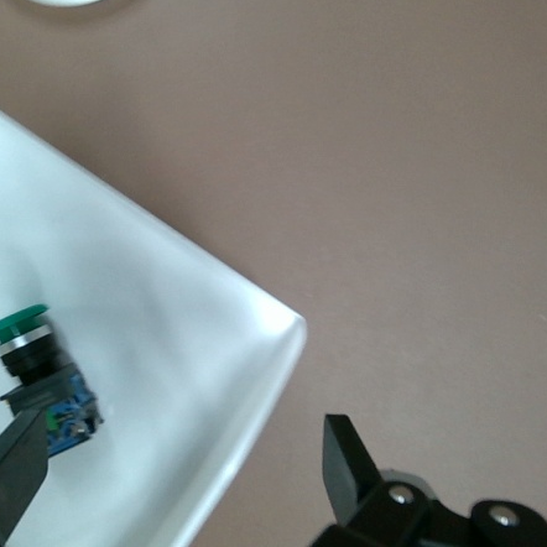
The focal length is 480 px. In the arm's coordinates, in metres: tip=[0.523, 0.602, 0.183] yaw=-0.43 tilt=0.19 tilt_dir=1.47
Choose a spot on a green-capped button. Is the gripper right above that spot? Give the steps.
Green-capped button: pixel (32, 360)
Going straight down, the gripper lands at: (213, 366)
Error right in the picture ≈ -0.094 m
Error up in the picture ≈ 0.009 m
Picture right, in the arm's axes = (cos(yaw), sin(yaw)) = (cos(-0.43), sin(-0.43)) = (0.909, -0.417)
Picture up, in the arm's axes = (-sin(yaw), cos(yaw)) = (0.417, 0.909)
Move = error right × picture right + error up × picture up = -0.094 × (0.909, -0.417) + 0.009 × (0.417, 0.909) = (-0.082, 0.047) m
Target = tip + move = (0.523, 0.602) + (-0.082, 0.047) = (0.441, 0.649) m
Length of the move = √((-0.082)² + 0.047²) = 0.095 m
Lined up (within 0.02 m)? 0.095 ≥ 0.02, so no
